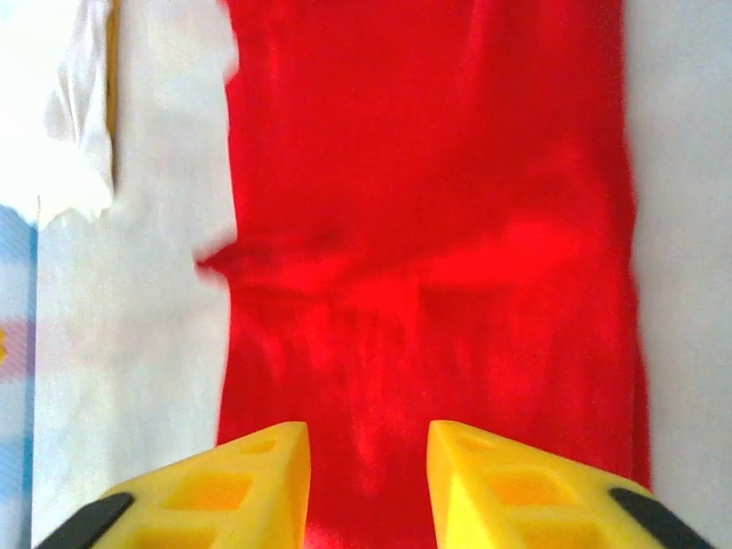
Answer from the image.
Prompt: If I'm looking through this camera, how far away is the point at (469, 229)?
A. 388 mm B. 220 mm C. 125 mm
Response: B

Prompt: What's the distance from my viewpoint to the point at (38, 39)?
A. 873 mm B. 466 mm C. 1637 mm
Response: B

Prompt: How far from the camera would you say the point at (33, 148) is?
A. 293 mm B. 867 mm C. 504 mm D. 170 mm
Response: C

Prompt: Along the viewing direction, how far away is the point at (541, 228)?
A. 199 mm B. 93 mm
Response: A

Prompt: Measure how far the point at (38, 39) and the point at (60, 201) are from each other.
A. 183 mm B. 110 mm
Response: A

